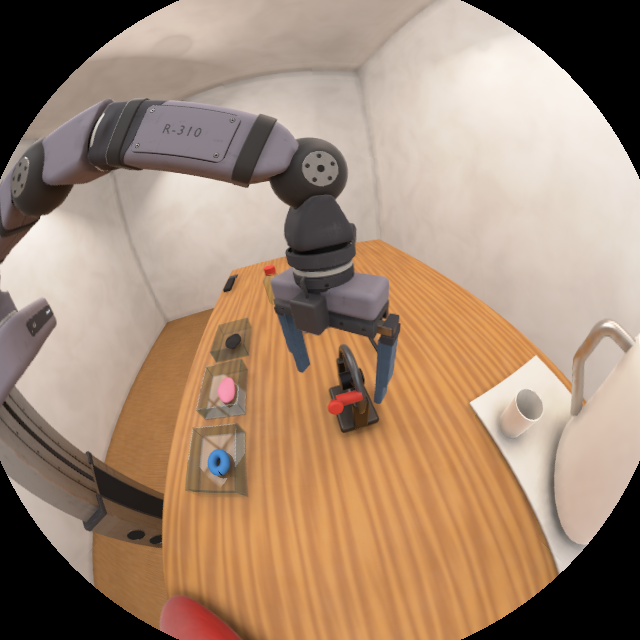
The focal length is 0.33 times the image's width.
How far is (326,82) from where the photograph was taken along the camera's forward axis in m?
1.223

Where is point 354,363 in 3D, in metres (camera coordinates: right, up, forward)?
(0.046, -0.058, 0.274)

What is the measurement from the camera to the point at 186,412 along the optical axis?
38.8 centimetres

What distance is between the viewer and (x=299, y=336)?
31.6 centimetres

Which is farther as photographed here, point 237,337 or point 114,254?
point 114,254

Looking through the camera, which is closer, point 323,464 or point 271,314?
point 323,464

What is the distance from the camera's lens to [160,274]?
6.737ft

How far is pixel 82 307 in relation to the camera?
0.971 metres

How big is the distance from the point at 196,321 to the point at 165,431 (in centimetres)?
148.4

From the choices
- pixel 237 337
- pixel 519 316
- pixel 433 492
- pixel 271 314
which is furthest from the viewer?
pixel 519 316

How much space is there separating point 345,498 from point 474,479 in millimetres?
207

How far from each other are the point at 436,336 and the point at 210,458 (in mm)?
563

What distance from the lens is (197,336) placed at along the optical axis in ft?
6.539

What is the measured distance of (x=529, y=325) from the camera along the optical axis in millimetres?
750

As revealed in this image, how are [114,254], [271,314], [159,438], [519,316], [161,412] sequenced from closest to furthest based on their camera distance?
[271,314]
[519,316]
[159,438]
[161,412]
[114,254]

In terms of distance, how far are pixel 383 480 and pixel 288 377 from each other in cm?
28.8

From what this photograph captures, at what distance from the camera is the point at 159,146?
8.2 centimetres

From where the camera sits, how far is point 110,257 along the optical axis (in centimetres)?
136.5

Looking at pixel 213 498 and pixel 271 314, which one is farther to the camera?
pixel 271 314

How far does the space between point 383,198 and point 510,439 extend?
2.412m

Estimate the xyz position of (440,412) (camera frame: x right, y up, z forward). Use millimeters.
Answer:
(220, -169, 316)

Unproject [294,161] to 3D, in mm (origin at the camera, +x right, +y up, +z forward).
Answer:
(-19, 120, 127)

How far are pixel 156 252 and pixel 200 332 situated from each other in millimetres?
1156
